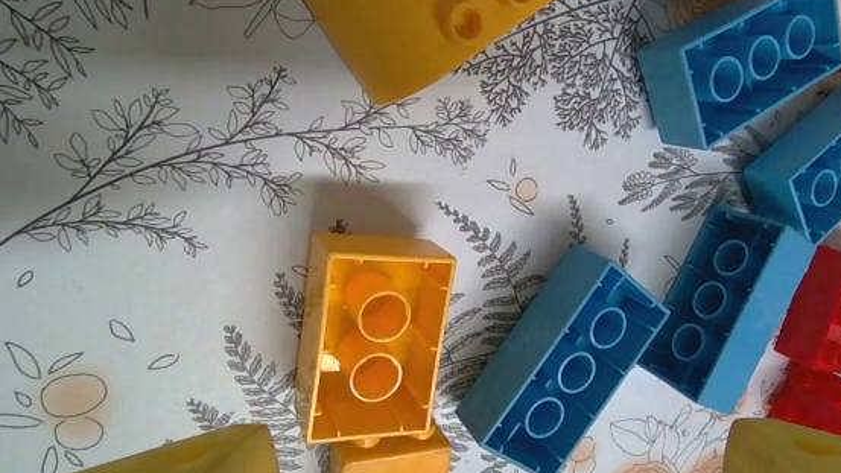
(1) What is the fingertip distance to the orange-yellow lego seen at (411, 8)?
Solution: About 94 millimeters from the orange-yellow lego seen at (411, 8).
(2) How far is the blue brick seen at (536, 400) displaced sideways from the gripper fingers?
Solution: For the blue brick seen at (536, 400): 11 millimeters to the right.
